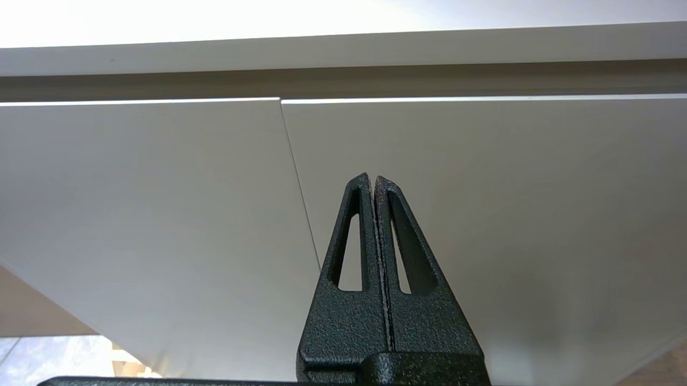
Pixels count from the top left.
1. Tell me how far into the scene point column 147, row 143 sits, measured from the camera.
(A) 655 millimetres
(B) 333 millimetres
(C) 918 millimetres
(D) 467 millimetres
(B) 333 millimetres
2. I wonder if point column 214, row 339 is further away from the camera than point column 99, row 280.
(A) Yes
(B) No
(A) Yes
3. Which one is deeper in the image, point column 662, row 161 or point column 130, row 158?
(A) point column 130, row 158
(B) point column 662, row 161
(A) point column 130, row 158
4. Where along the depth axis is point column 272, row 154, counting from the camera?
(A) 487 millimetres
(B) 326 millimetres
(B) 326 millimetres
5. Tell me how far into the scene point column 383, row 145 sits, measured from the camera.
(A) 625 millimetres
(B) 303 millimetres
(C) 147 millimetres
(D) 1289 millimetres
(B) 303 millimetres
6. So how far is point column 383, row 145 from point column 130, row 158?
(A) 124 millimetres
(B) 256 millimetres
(B) 256 millimetres
